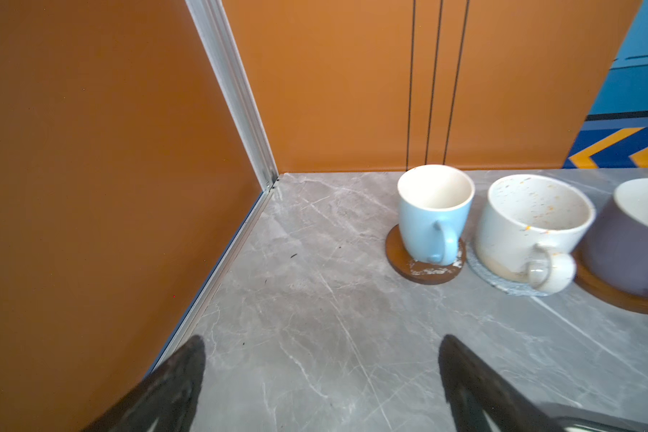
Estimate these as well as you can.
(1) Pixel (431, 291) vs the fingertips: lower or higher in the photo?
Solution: higher
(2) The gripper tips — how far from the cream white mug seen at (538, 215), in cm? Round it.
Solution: about 34 centimetres
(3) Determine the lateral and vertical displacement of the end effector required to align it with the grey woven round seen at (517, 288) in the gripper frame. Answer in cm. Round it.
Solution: 24 centimetres right, then 12 centimetres down
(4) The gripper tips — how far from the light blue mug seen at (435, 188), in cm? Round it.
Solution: about 28 centimetres
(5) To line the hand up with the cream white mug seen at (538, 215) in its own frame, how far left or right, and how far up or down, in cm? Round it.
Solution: 27 centimetres right, then 5 centimetres down
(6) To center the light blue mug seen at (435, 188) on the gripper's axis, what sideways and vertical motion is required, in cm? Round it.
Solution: 15 centimetres right, then 3 centimetres down
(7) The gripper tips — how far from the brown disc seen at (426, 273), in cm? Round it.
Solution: about 27 centimetres
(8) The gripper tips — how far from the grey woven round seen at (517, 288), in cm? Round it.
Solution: about 31 centimetres
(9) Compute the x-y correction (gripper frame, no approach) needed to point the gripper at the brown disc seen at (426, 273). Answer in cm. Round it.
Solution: 14 centimetres right, then 13 centimetres down
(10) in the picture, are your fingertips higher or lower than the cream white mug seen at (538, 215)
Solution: lower
